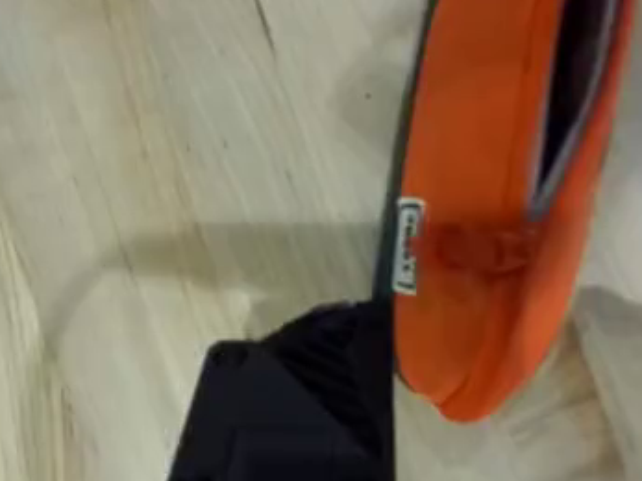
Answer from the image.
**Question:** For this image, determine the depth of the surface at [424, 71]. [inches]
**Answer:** 10.4

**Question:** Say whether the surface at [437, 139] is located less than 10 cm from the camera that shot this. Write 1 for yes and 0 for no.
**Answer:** 0

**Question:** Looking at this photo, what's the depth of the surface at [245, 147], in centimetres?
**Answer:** 31.2

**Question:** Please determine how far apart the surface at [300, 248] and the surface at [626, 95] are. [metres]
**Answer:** 0.165

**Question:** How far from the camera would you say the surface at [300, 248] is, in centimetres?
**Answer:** 30.8

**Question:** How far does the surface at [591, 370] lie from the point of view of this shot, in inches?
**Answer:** 11.7

